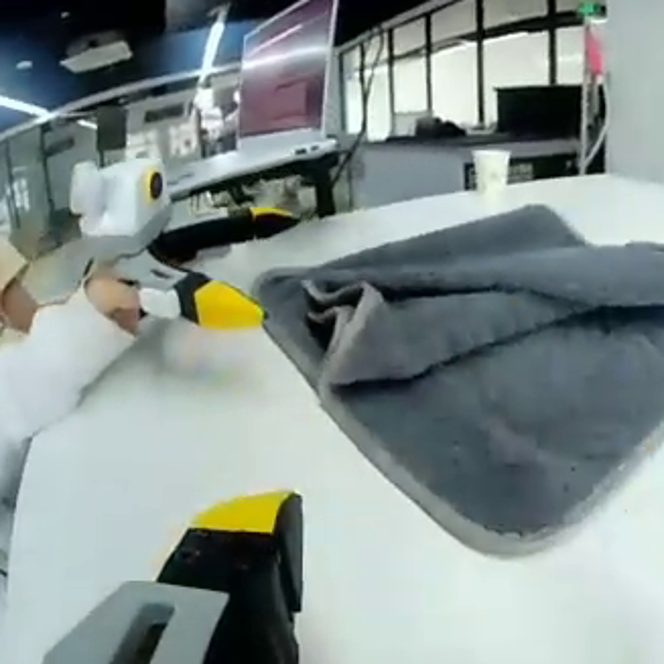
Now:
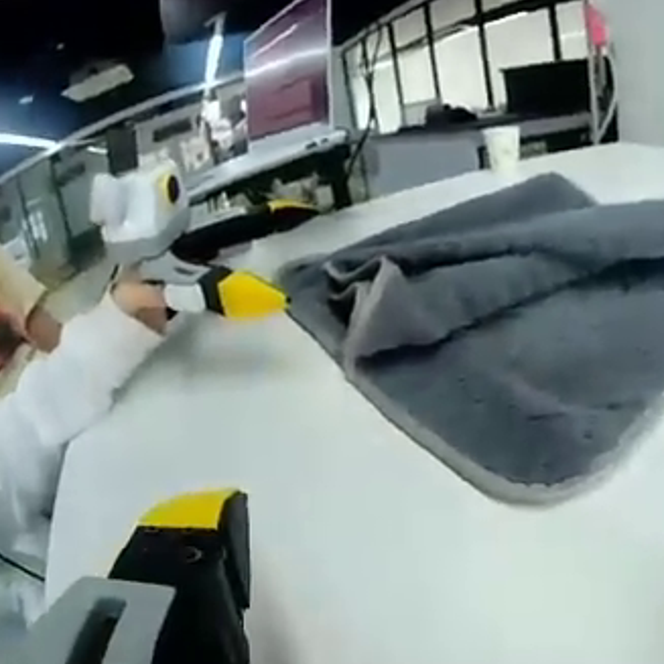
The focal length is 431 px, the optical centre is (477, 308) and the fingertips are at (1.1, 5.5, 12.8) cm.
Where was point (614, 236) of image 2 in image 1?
[601, 281]
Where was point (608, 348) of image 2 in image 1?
[586, 394]
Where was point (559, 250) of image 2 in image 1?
[545, 291]
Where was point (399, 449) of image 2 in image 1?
[371, 485]
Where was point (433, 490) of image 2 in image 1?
[406, 531]
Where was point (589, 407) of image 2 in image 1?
[566, 457]
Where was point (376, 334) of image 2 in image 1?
[355, 363]
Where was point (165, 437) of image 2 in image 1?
[133, 444]
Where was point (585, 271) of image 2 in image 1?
[569, 311]
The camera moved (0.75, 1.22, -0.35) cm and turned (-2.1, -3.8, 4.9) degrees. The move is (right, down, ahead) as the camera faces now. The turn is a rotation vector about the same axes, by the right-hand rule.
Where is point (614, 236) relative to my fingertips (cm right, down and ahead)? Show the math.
In image 1: (601, 281)
Lens distortion: too large to triangulate
Estimated depth: about 29.0 cm
Right of the camera: about 9.7 cm
Down from the camera: about -5.0 cm
From the fingertips = (right, down, depth) - fingertips = (9.7, -5.0, 29.0) - (1.1, 5.5, 12.8) = (8.6, -10.5, 16.2) cm
Would closing now pinch that exact spot? no
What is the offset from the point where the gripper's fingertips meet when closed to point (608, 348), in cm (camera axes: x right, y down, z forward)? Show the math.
In image 1: (586, 394)
Lens distortion: too large to triangulate
Estimated depth: about 23.6 cm
Right of the camera: about 7.4 cm
Down from the camera: about 2.3 cm
From the fingertips = (right, down, depth) - fingertips = (7.4, 2.3, 23.6) - (1.1, 5.5, 12.8) = (6.3, -3.2, 10.8) cm
Would closing now pinch that exact spot? no
